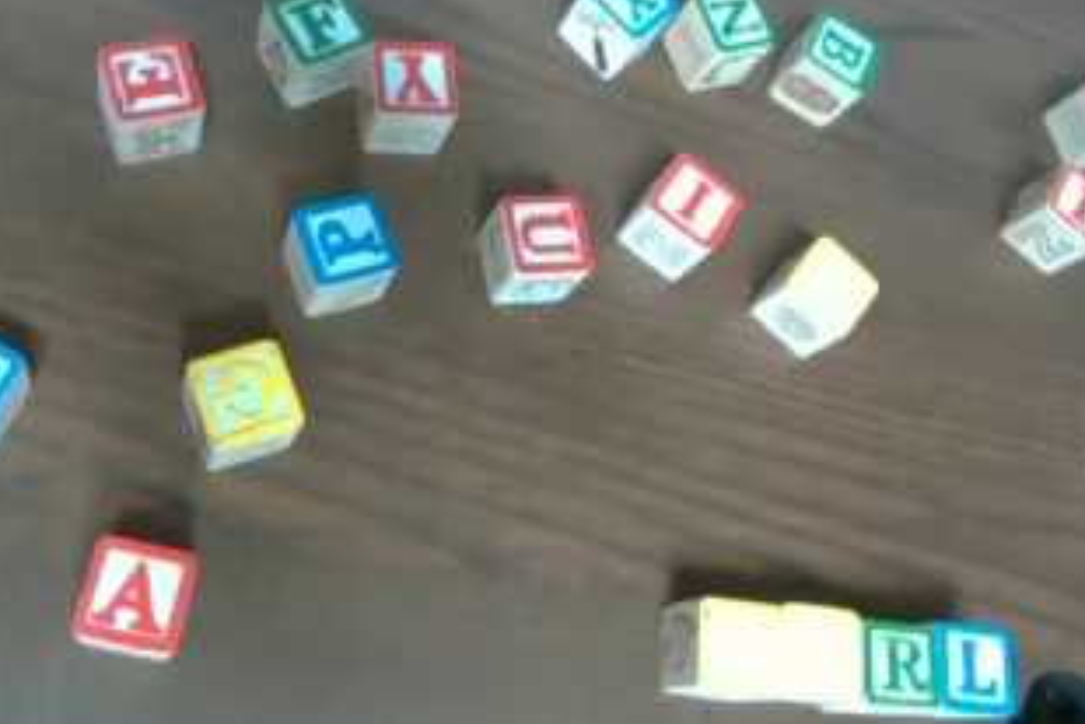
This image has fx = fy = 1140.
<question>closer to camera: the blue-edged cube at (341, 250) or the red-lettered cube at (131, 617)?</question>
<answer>the red-lettered cube</answer>
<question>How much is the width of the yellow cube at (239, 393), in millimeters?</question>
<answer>33 mm</answer>
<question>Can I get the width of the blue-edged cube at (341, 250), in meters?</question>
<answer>0.037 m</answer>
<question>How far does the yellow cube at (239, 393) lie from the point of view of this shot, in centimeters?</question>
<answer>35.9 cm</answer>
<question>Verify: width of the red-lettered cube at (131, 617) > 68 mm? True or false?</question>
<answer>false</answer>
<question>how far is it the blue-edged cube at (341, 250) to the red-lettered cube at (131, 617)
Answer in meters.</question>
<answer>0.135 m</answer>
